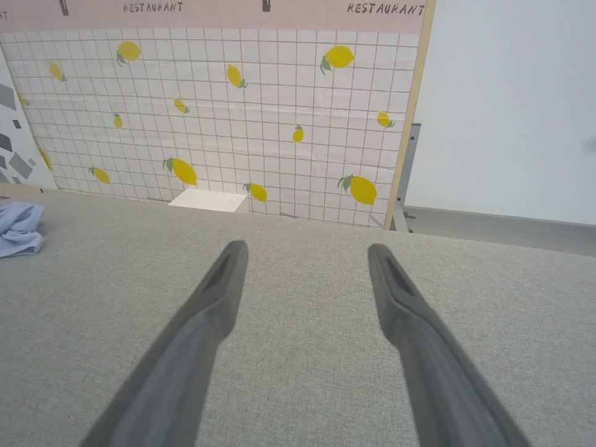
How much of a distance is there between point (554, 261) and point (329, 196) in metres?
0.563

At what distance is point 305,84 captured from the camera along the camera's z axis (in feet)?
2.434

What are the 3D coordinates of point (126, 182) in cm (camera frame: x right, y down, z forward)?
(-57.1, -13.5, 101.1)

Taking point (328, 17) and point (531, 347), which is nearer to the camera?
point (531, 347)

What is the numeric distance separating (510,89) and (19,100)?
1456 millimetres

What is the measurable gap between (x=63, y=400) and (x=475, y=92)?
1.018 meters

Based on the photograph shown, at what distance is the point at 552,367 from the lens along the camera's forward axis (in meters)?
0.251

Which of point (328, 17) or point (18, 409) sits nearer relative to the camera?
point (18, 409)

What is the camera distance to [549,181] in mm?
899

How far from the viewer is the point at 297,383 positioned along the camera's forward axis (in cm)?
23.1

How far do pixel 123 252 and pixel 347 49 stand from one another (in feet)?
2.058

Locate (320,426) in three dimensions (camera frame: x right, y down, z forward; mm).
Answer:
(16, 139, 206)

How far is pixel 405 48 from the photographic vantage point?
66.1 centimetres

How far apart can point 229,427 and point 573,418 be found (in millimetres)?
250

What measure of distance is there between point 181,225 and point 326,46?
0.540 metres

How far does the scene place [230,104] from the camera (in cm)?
80.6

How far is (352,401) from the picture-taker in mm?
221

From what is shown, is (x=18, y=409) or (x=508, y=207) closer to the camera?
(x=18, y=409)

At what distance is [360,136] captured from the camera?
2.551 ft

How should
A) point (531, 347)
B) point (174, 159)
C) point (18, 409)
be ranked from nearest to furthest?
point (18, 409) → point (531, 347) → point (174, 159)

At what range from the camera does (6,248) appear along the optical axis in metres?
0.343

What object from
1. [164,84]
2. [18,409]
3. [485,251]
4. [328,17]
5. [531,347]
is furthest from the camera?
[164,84]

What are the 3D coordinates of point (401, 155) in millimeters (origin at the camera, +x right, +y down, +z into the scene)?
(266, -172, 778)
